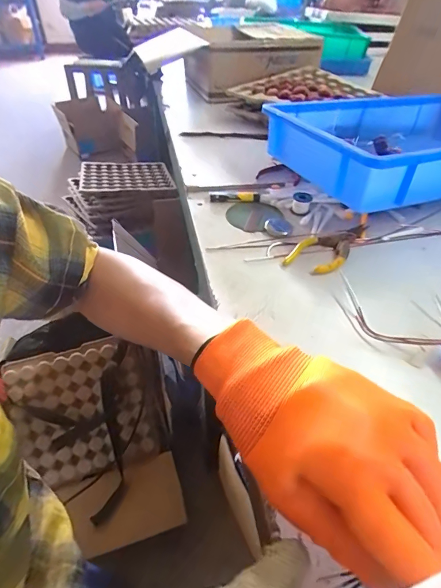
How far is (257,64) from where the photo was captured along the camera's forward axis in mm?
934

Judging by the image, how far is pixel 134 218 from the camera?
1.182 m

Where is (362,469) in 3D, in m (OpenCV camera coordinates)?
(0.071, 0.089, 0.186)

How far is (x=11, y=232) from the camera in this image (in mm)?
276

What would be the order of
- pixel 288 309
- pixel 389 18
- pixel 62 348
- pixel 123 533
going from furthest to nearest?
pixel 389 18 → pixel 62 348 → pixel 123 533 → pixel 288 309

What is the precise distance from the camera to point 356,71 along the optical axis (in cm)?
132.1

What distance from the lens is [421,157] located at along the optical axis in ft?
1.448

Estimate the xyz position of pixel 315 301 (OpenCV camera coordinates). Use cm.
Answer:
(10.7, 0.9, 41.5)

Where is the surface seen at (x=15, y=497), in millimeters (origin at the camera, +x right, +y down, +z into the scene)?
(-165, 164, 297)

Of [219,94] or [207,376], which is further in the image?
[219,94]

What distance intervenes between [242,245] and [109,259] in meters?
0.183

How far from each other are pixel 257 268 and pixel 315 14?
149.9 cm

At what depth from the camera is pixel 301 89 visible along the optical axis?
2.486 feet

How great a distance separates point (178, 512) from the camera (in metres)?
0.823

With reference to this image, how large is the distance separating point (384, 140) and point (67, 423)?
0.855 m

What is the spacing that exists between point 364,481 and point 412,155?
1.286ft

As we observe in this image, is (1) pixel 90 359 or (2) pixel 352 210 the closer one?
(2) pixel 352 210

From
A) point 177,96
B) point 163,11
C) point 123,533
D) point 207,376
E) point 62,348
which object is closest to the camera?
point 207,376

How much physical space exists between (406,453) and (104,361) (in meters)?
0.759

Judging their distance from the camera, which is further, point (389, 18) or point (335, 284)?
point (389, 18)

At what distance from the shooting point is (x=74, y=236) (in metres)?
0.348

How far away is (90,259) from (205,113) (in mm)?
791

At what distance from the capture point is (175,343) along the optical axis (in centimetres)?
28.8
